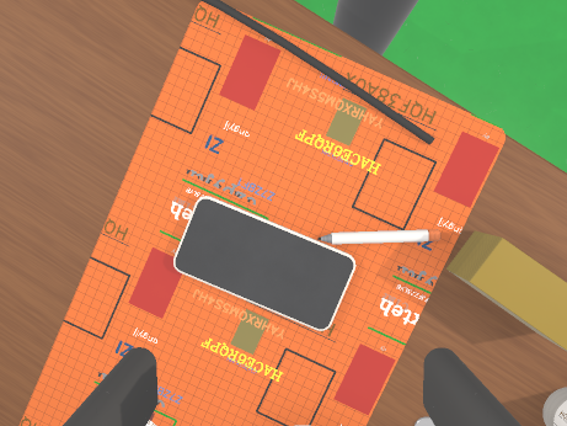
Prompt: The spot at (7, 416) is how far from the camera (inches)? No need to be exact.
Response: 15

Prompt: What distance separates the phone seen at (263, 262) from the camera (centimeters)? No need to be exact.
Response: 35

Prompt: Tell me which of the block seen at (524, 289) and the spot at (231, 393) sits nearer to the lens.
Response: block seen at (524, 289)

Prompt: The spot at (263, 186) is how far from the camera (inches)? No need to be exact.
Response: 14

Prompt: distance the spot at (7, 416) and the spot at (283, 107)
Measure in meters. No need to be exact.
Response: 0.36

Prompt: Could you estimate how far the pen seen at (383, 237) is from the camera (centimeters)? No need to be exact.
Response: 34

